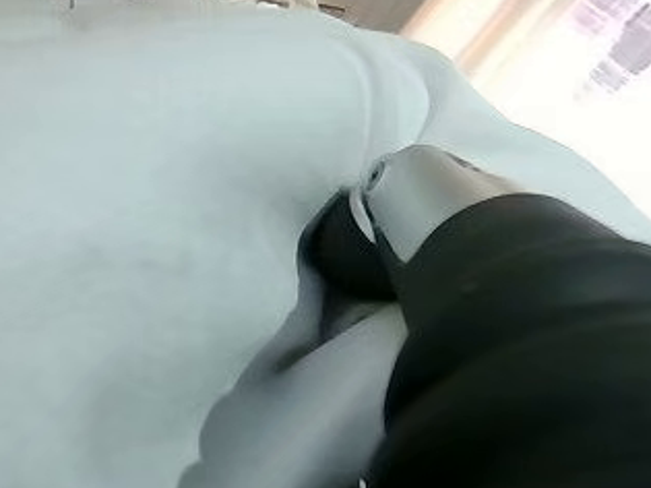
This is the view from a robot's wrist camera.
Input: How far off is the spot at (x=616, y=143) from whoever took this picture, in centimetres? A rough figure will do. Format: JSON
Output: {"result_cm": 257}
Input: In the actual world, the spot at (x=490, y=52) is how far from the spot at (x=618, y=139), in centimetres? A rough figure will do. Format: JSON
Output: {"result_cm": 58}
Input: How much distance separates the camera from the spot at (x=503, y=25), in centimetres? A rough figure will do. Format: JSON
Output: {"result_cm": 253}
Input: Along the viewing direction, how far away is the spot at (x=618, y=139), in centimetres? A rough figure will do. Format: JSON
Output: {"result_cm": 256}
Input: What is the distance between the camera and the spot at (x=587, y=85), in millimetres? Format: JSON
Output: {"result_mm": 2508}
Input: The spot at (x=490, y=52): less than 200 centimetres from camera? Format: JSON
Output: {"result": false}
